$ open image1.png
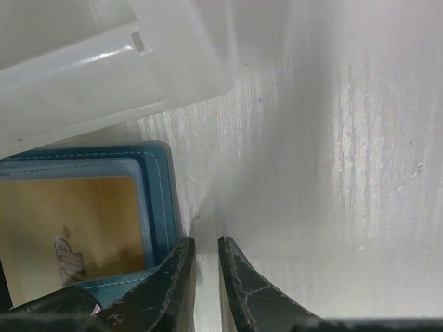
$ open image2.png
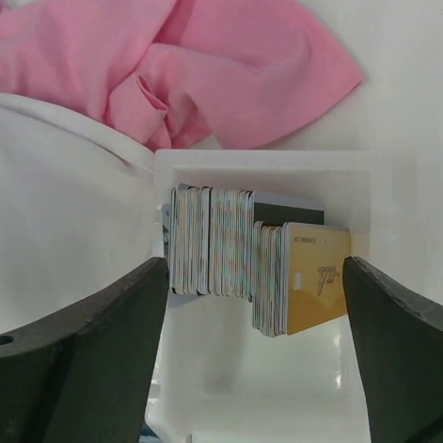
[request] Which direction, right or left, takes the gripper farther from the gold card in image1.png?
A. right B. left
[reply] A. right
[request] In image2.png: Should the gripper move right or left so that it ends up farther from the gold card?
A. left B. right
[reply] A. left
